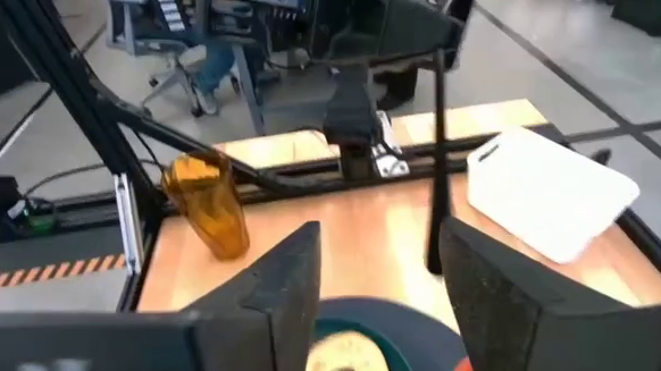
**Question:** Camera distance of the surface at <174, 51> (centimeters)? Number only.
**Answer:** 234

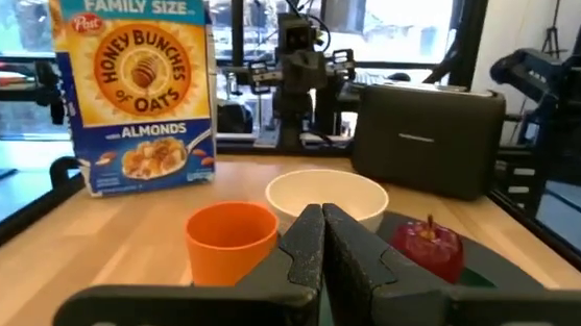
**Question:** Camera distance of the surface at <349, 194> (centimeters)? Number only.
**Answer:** 48

